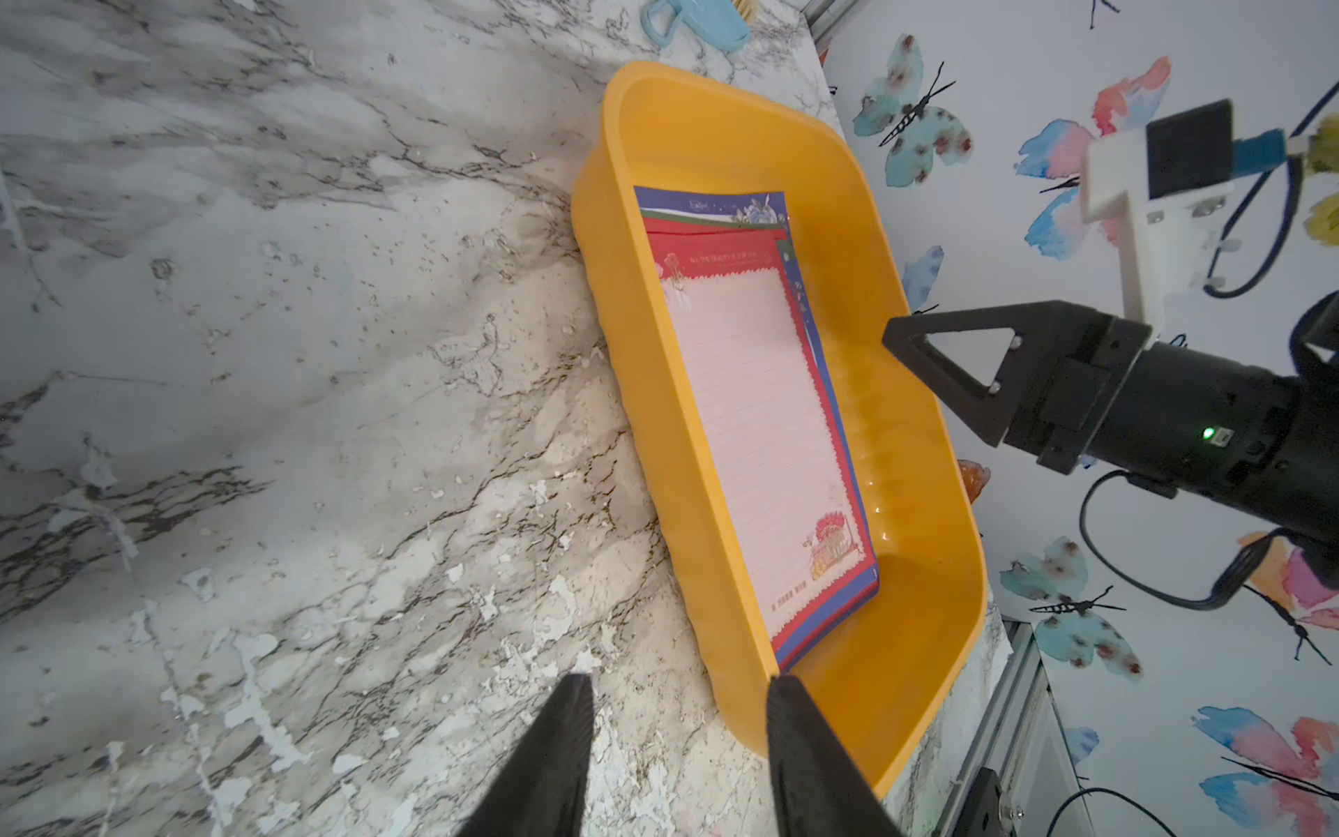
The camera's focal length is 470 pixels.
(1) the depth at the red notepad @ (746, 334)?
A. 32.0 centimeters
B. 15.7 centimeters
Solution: A
